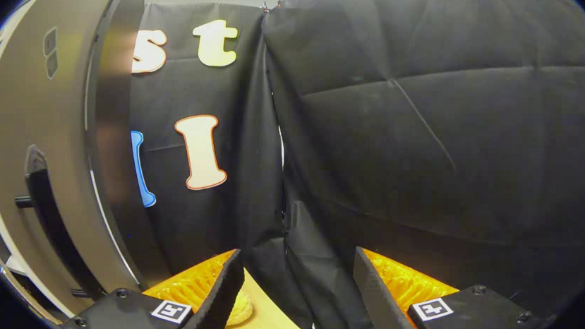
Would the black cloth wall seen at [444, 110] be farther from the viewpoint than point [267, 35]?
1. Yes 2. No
2
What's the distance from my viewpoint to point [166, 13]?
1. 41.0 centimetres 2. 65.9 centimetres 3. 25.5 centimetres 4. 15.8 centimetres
2
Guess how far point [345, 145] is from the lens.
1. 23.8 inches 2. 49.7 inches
1
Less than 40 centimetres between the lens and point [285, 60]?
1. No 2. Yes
1
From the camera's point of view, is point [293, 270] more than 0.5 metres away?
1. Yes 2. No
1
